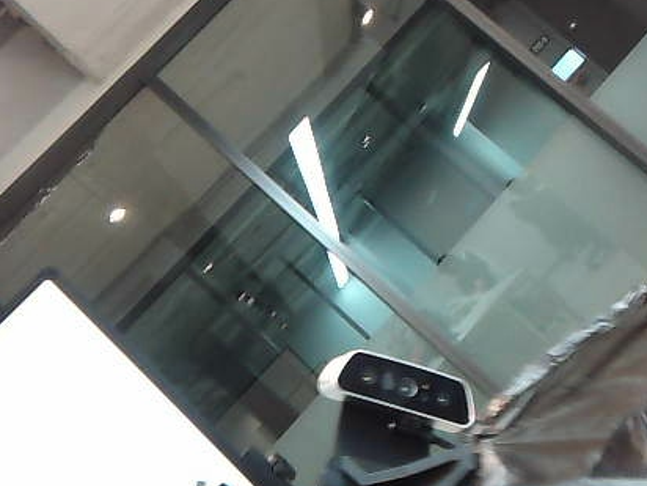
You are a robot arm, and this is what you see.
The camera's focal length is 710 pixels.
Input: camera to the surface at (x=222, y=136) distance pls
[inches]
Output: 126.9
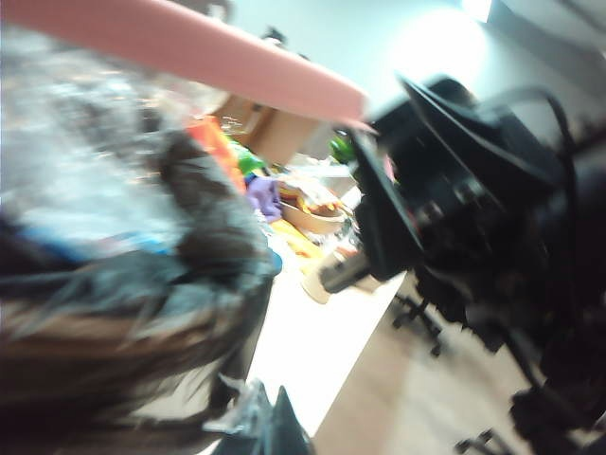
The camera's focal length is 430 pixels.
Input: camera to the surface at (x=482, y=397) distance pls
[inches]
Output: 121.8
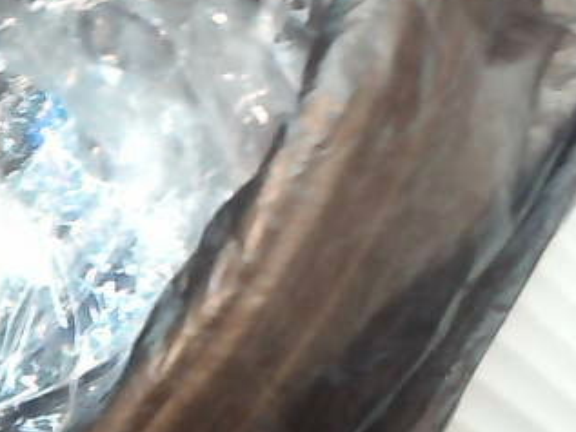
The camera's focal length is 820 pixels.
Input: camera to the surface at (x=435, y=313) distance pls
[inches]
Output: 5.3
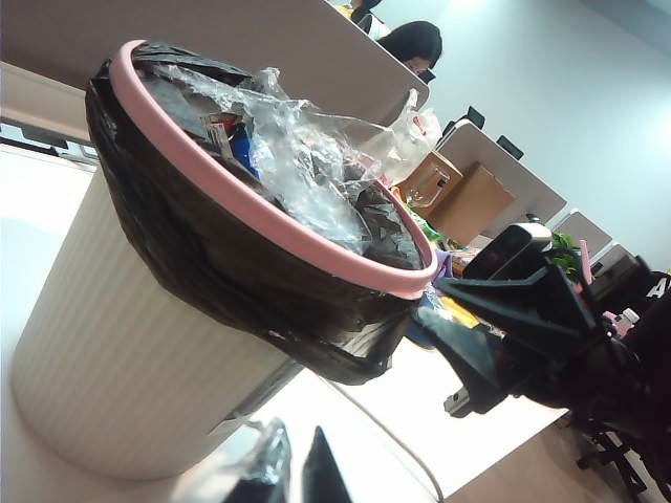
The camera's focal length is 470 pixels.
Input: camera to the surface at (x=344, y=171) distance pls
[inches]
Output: 16.0
